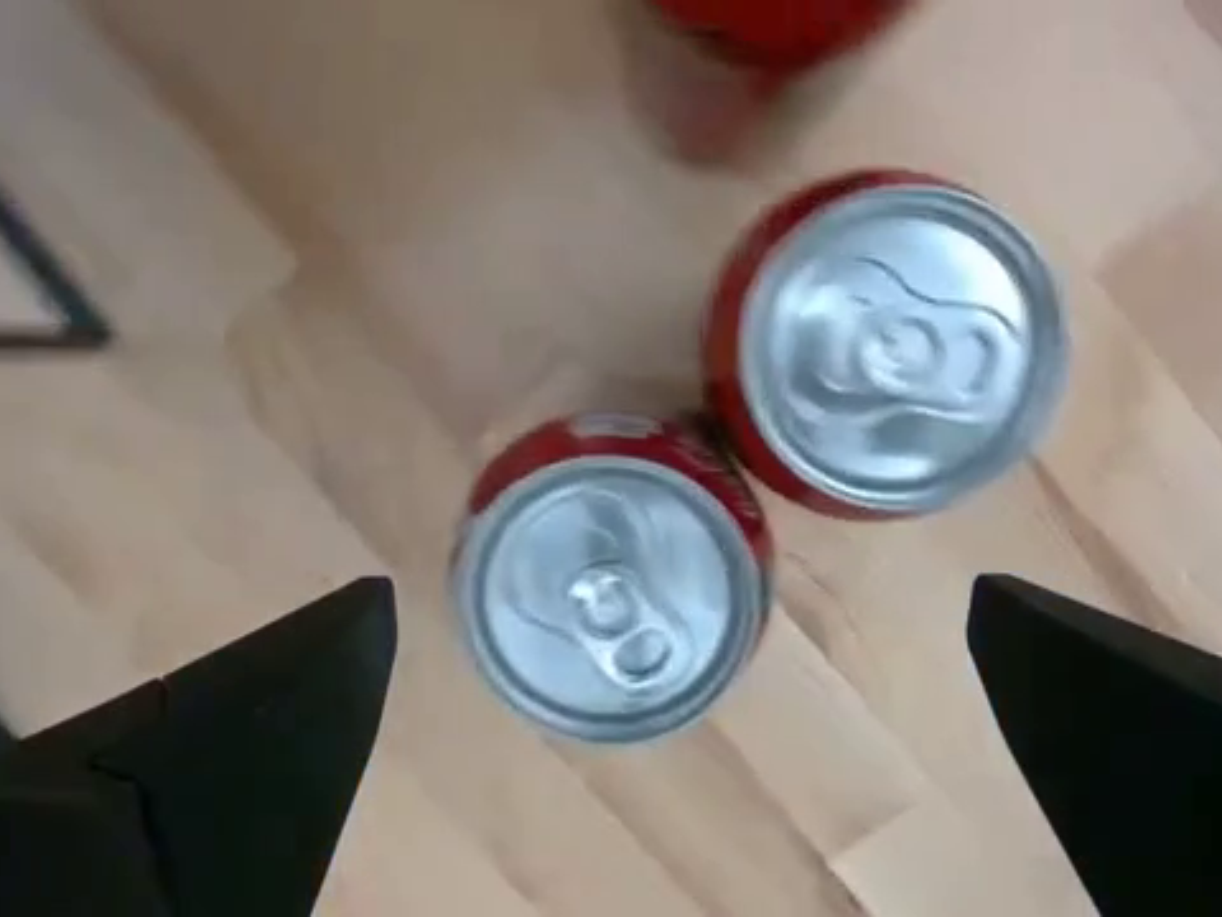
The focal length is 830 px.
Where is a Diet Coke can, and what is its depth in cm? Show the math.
Pixel: (612, 561)
Opposite edges: (595, 738), (627, 416)
Size in pixels = sqrt((627 - 595)^2 + (738 - 416)^2) = 324 px
Physical size ≈ 6.1 cm
Depth = focal length * physical size / size in pixels = 830 * 6.1 / 324 = 15.6 cm
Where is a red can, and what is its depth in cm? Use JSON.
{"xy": [737, 85], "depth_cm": 25.0}
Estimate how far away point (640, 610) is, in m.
0.15
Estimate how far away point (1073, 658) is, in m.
0.09
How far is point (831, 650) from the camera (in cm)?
27.2
